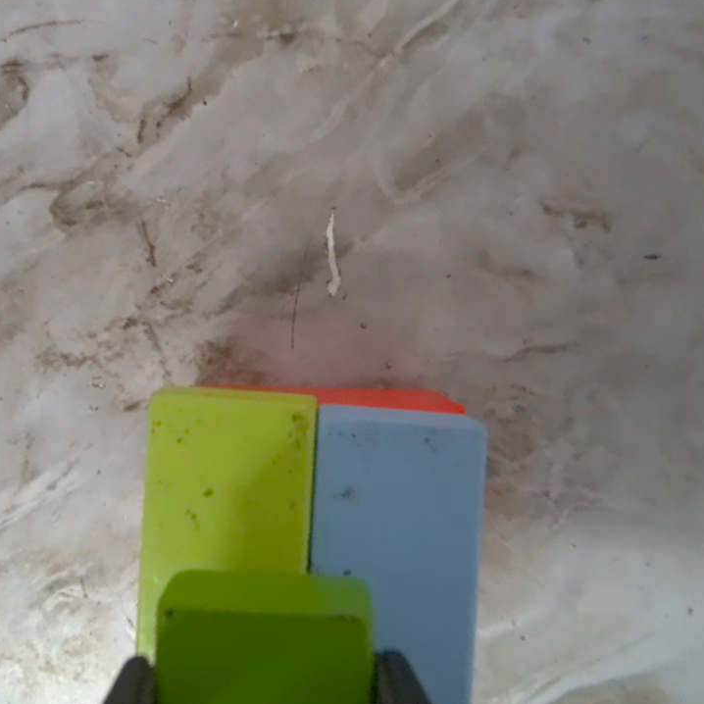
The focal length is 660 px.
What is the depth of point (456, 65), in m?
0.158
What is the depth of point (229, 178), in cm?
16.2
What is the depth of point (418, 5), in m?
0.159
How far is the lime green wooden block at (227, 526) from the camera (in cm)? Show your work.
Real size ≈ 2.9 cm
Edges: (143, 521), (308, 531)
Apparent size = √((308 − 143)² + (531 − 521)²) = 165 px
Distance = focal length × real size / apparent size = 660 × 2.9 / 165 = 11.6 cm
